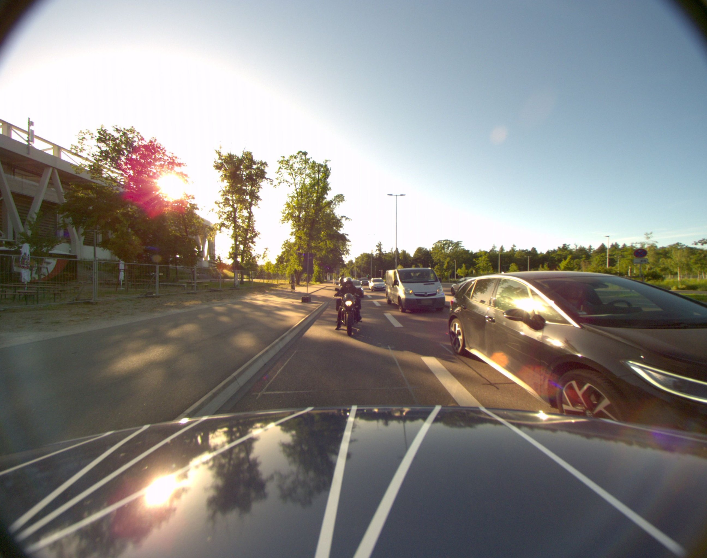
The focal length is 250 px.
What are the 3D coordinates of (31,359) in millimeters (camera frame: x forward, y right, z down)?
(4562, -5938, 1435)

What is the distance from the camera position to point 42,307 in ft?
35.0

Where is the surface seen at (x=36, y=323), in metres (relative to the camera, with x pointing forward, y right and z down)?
(7.45, -9.56, 1.25)

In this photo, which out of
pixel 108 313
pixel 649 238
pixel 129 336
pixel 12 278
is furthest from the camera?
pixel 649 238

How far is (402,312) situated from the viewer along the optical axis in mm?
10603

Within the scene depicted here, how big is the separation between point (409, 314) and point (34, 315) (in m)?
13.7

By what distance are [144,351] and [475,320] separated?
6.43 m

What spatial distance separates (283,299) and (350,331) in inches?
491

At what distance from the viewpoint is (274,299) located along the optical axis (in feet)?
56.1

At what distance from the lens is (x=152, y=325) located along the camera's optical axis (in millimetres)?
7755

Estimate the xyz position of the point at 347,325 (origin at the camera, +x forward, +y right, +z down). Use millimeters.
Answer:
(6525, -209, 1155)

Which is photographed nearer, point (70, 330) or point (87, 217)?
point (70, 330)

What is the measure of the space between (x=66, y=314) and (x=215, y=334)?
7382mm

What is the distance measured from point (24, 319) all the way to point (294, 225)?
108 ft

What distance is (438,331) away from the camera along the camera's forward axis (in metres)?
7.32

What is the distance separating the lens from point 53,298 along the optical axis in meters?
14.1

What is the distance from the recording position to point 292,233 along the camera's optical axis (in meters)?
42.1

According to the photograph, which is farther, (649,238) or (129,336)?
(649,238)

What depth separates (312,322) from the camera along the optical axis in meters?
9.66

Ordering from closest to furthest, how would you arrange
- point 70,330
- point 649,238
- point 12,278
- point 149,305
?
point 70,330
point 149,305
point 12,278
point 649,238

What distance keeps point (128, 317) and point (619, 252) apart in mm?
38579

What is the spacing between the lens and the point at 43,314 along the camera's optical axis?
9069mm

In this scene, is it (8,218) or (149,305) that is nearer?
(149,305)
